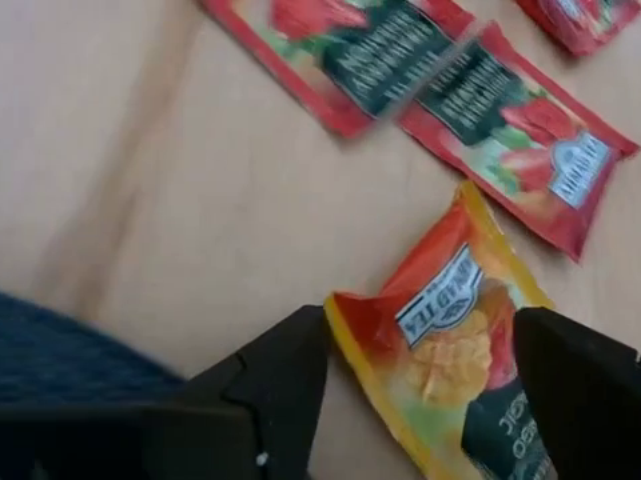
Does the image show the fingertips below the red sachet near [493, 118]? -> Yes.
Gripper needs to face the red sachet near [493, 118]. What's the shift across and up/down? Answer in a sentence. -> Jog 2.9 cm right and 4.3 cm up.
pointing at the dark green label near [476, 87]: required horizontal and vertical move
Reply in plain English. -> Needs 2.3 cm right and 5.3 cm up to point at the dark green label near [476, 87].
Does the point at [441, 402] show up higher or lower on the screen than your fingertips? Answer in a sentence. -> In the image, the point at [441, 402] appears lower than the fingertips.
